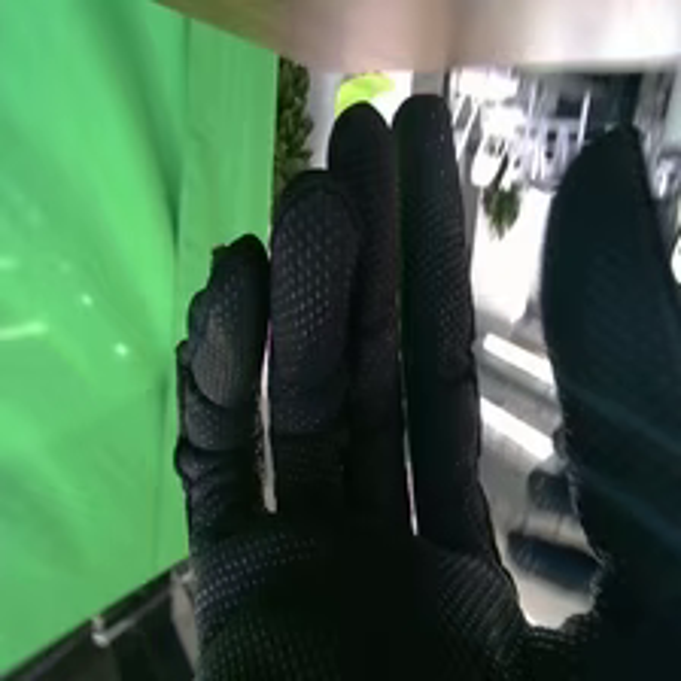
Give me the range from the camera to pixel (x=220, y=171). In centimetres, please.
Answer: 125.0
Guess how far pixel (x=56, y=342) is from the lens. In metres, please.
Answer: 0.965
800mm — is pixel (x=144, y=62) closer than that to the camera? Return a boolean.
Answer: false
